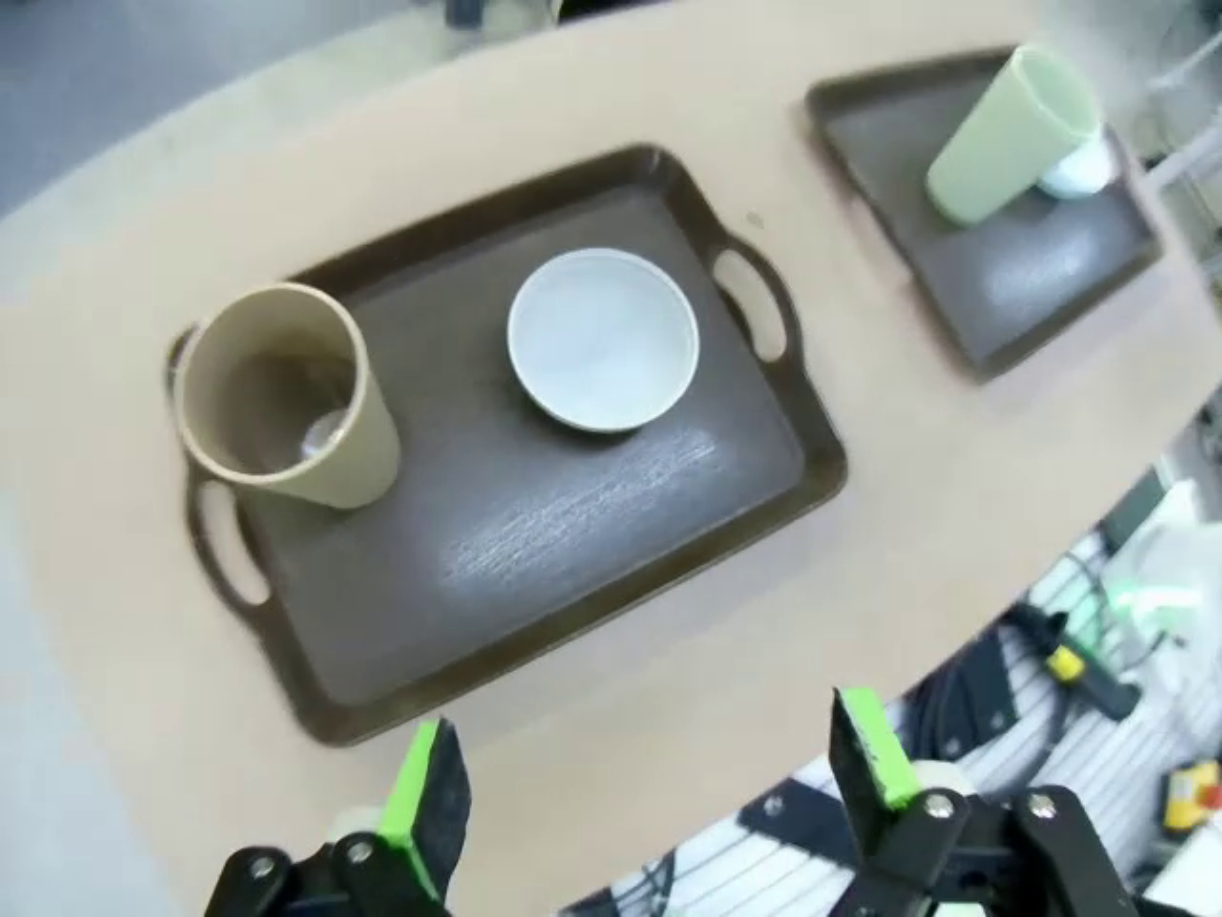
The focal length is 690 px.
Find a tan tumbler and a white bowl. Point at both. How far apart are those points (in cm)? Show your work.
Tan tumbler: pixel (285, 390), depth ≈ 36.8 cm
White bowl: pixel (600, 341), depth ≈ 44.3 cm
Offset across the image ≈ 18.4 cm
Depth offset = 44.3 − 36.8 = 7.5 cm
Distance = √(offset across the image² + depth offset²) = √(18.4² + 7.5²) = 19.9 cm
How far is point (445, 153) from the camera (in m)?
0.464
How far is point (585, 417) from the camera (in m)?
0.422
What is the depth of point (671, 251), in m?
0.474
